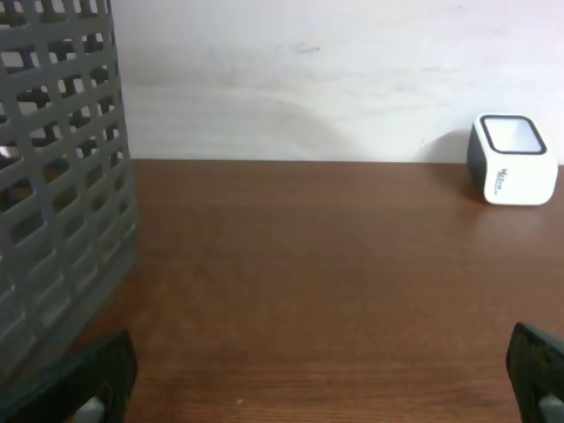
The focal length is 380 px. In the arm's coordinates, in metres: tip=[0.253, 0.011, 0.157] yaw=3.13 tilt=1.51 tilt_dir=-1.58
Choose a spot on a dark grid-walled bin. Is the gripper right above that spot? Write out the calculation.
Dark grid-walled bin: at (42, 215)
Where the gripper would land: below the picture
Gap right in the picture ~ -0.178 m
Gap up in the picture ~ 0.139 m
Picture right, in the arm's axes = (cos(yaw), sin(yaw)) = (cos(3.13), sin(3.13)) = (-1.000, 0.012)
Picture up, in the arm's axes = (-sin(yaw), cos(yaw)) = (-0.012, -1.000)
Move = gap right * picture right + gap up * picture up = -0.178 * (-1.000, 0.012) + 0.139 * (-0.012, -1.000) = (0.176, -0.141) m
Goal = tip + move = (0.253, 0.011) + (0.176, -0.141) = (0.429, -0.130) m
Length of the move = sqrt(0.176**2 + (-0.141)**2) = 0.226 m
Lined up (within 0.02 m)? 0.226 >= 0.02, so no
